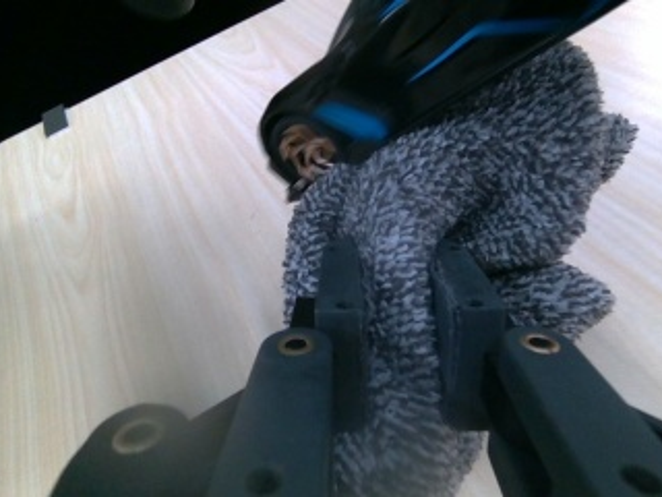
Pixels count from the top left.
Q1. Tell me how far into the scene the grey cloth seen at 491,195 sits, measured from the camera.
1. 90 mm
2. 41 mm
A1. 1. 90 mm

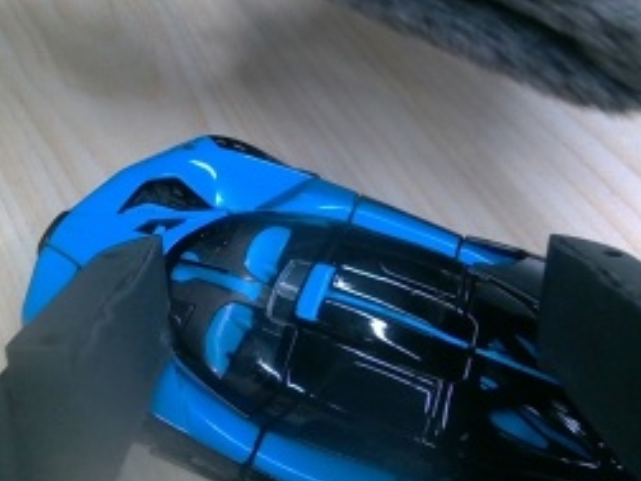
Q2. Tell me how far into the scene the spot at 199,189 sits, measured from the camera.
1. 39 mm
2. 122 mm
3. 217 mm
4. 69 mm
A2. 2. 122 mm

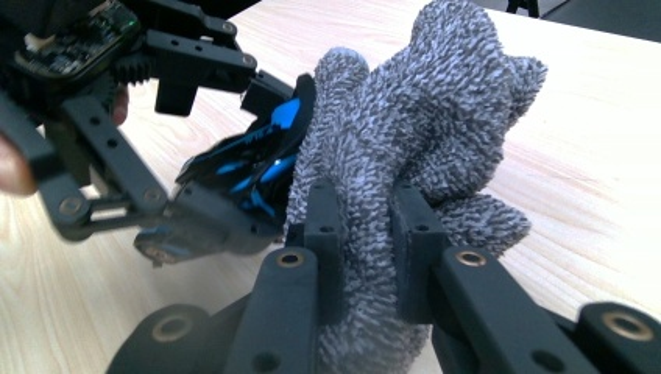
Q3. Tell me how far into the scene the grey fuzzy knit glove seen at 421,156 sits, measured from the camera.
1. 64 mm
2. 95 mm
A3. 2. 95 mm

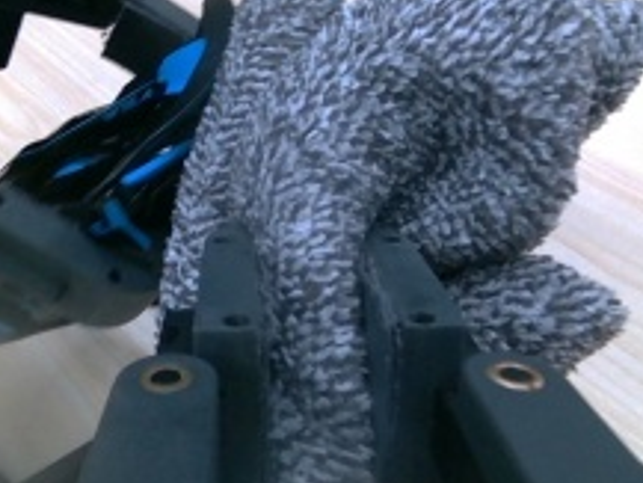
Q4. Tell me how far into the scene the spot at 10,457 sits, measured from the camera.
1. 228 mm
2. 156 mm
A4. 1. 228 mm

